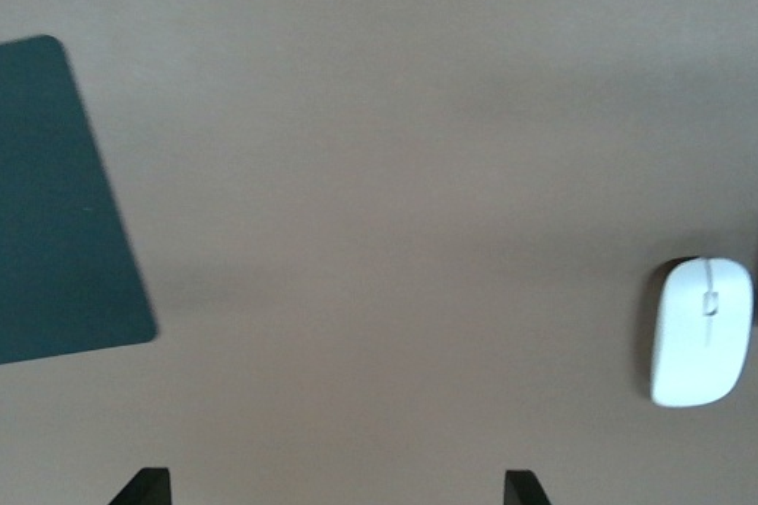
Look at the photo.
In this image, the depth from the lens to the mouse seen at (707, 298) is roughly 14.4 inches.
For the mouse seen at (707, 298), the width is 2.4 inches.
